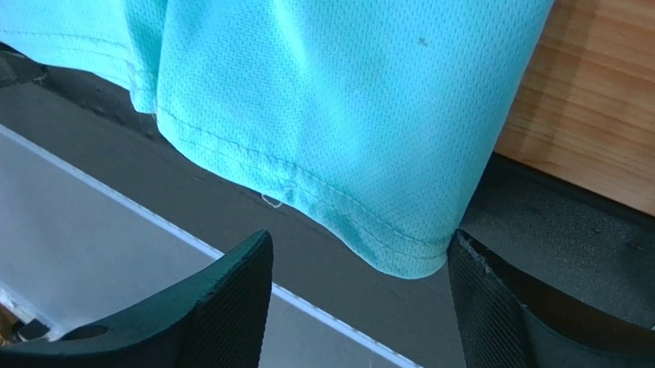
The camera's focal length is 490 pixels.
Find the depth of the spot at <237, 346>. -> 10.7 centimetres
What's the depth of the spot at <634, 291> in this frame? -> 13.5 centimetres
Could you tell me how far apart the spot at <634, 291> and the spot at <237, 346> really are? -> 11.2 centimetres
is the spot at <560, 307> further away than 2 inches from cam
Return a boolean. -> true
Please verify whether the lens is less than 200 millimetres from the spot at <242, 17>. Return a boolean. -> true
